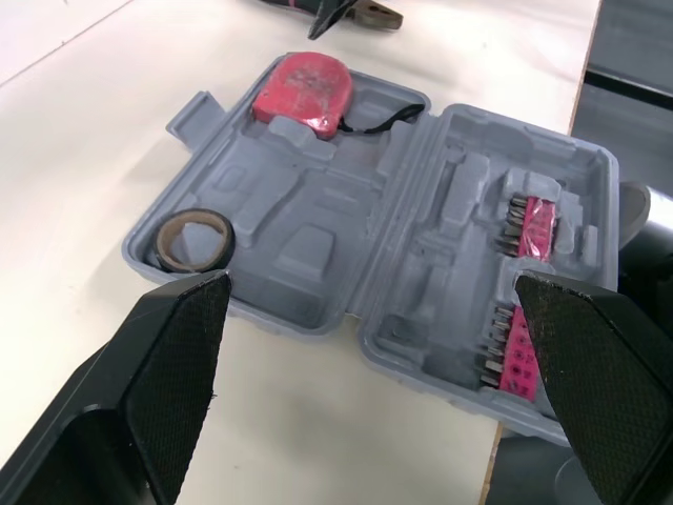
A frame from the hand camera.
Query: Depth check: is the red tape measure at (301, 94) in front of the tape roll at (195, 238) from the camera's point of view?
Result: No
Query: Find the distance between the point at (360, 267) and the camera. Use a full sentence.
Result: Along the camera's viewing axis, the point at (360, 267) is 8.5 inches out.
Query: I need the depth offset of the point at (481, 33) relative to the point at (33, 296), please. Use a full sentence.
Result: Behind the point at (33, 296), at a greater camera distance, sits the point at (481, 33), by 6.6 inches.
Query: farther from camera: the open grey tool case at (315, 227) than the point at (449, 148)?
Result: No
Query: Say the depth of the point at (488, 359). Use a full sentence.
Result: The distance from the camera to the point at (488, 359) is 8.0 inches.
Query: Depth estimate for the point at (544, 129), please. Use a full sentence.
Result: The image puts the point at (544, 129) at a depth of 10.9 inches.
